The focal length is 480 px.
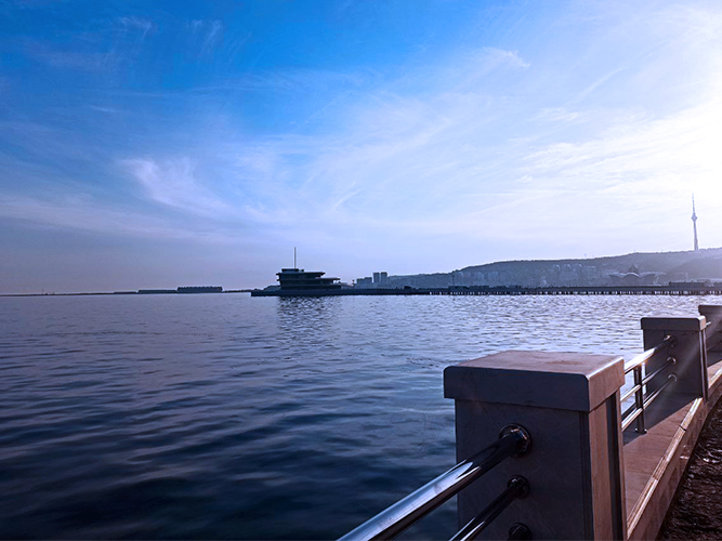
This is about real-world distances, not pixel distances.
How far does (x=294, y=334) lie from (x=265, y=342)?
5691mm

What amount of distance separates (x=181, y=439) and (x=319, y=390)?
571 centimetres

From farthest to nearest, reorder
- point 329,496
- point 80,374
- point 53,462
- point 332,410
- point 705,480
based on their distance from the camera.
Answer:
point 80,374 → point 332,410 → point 53,462 → point 329,496 → point 705,480

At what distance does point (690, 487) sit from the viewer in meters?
4.84

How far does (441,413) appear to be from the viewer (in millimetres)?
12499

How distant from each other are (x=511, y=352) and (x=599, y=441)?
2.52ft

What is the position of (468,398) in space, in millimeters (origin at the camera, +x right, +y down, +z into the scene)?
(595, 715, 2681)

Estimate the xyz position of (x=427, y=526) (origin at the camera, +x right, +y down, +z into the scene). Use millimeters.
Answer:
(964, 3741, 7045)

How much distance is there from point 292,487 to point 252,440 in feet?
9.18

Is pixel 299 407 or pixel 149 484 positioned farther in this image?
pixel 299 407

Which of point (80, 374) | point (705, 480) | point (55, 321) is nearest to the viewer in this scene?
point (705, 480)

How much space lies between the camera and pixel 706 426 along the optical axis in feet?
21.9

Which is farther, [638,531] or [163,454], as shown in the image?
[163,454]

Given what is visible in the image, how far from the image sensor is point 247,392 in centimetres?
1594

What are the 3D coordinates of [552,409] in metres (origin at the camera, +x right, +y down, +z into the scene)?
(1.00, 0.73, 2.51)

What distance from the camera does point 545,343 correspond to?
25.9m

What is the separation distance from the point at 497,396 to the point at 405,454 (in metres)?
7.59

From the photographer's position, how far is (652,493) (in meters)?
3.88

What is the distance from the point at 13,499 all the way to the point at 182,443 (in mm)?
3111

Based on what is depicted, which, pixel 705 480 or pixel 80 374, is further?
pixel 80 374

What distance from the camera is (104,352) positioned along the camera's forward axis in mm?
29562

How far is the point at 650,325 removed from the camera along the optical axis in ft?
21.7

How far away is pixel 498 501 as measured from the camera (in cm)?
240
